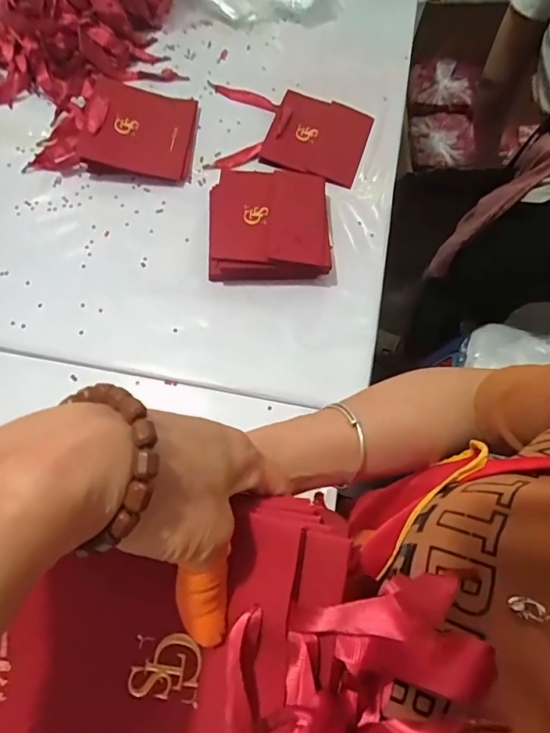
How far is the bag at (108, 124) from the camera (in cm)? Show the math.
Edge pixels: (35, 159), (189, 175)
Actual span ≈ 21.8 cm
Apparent span = √((189 - 35)² + (175 - 159)²) = 155 px
Focal length ≈ 450 px
Depth = focal length · actual span / apparent span = 450 · 21.8 / 155 = 63.3 cm
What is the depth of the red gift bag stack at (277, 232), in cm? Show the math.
Edge pixels: (209, 225), (328, 225)
Actual span ≈ 15.5 cm
Apparent span = 328 - 209 = 119 px
Depth = focal length · actual span / apparent span = 450 · 15.5 / 119 = 58.6 cm
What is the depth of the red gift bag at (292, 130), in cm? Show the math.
Edge pixels: (216, 93), (373, 118)
Actual span ≈ 23.0 cm
Apparent span = √((373 - 216)² + (118 - 93)²) = 159 px
Depth = focal length · actual span / apparent span = 450 · 23.0 / 159 = 65.1 cm
